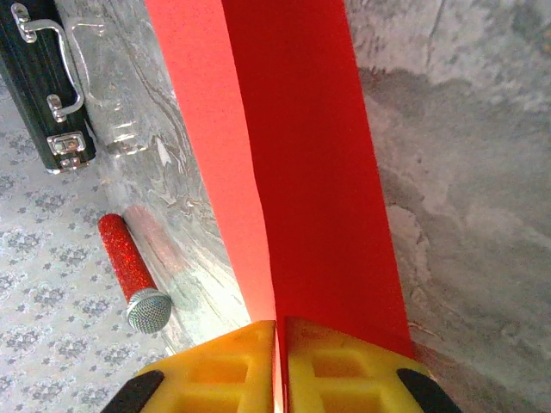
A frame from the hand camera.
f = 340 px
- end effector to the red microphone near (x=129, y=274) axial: 28cm
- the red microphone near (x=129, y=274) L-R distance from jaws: 19cm left
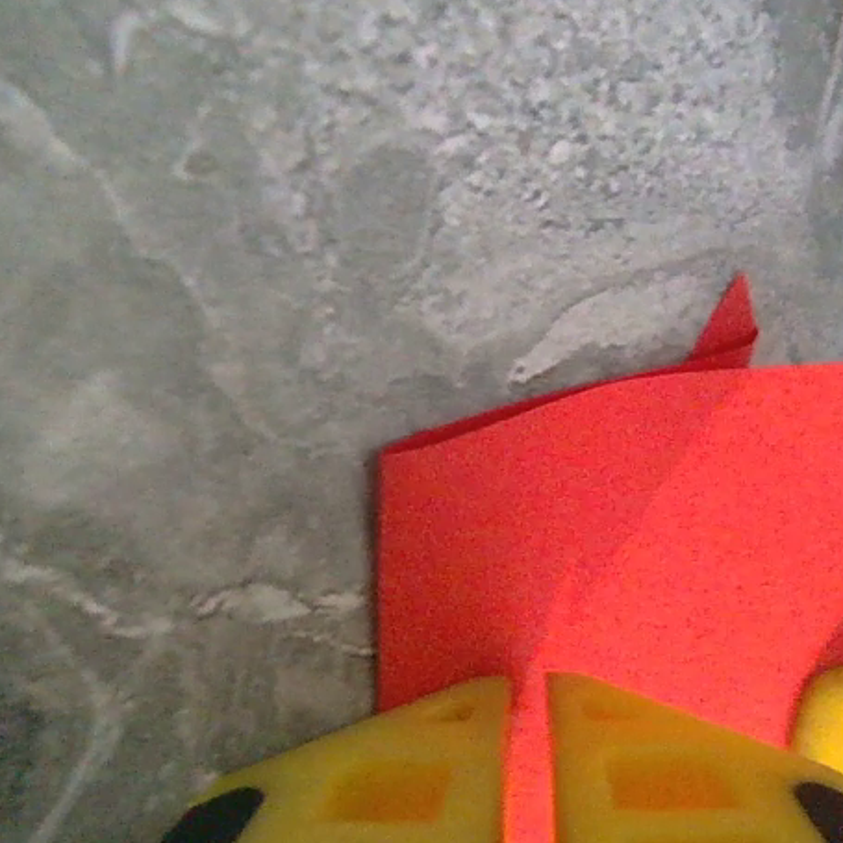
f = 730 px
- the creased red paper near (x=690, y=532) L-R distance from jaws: 2cm right
